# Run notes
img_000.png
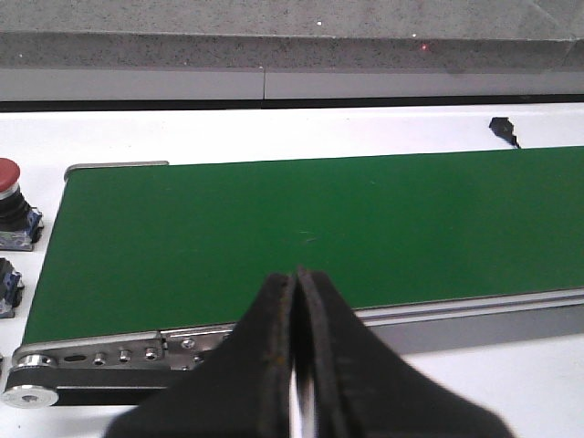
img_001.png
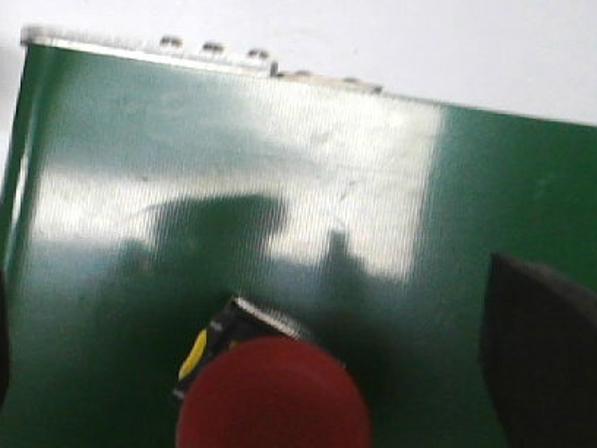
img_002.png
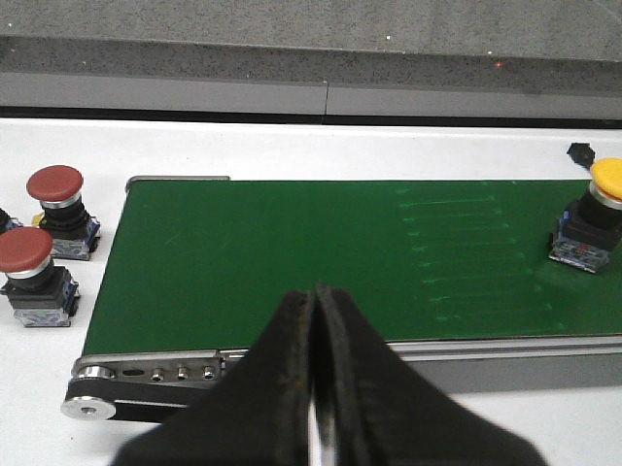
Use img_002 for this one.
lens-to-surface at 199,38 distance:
49.6 cm.
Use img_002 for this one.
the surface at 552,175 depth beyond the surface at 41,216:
15.1 cm.
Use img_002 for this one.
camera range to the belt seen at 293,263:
33.1 cm.
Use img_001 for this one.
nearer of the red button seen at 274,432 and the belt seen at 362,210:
The red button.
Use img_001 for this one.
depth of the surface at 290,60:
28.7 cm.
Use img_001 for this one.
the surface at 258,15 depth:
28.6 cm.
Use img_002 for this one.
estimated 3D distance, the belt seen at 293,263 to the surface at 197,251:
6.7 cm.
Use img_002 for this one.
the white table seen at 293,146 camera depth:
53.7 cm.
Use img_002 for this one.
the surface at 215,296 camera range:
30.7 cm.
